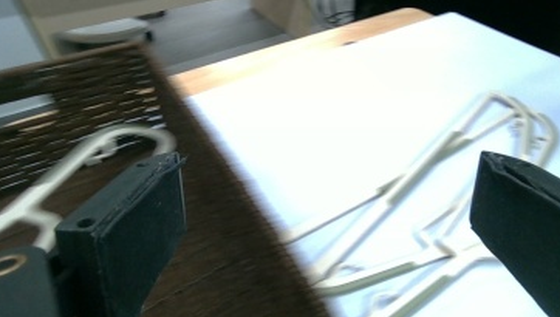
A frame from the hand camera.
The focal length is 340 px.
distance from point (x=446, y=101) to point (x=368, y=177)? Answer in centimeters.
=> 19.2 cm
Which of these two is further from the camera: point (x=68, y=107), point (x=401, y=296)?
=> point (x=68, y=107)
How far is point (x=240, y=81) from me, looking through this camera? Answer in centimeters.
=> 48.3 cm
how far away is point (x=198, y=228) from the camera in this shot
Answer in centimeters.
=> 30.2 cm
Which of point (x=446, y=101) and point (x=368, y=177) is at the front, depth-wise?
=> point (x=368, y=177)
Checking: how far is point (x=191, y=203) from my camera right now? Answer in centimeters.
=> 32.1 cm
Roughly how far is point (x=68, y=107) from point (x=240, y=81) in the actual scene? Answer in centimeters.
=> 22.7 cm
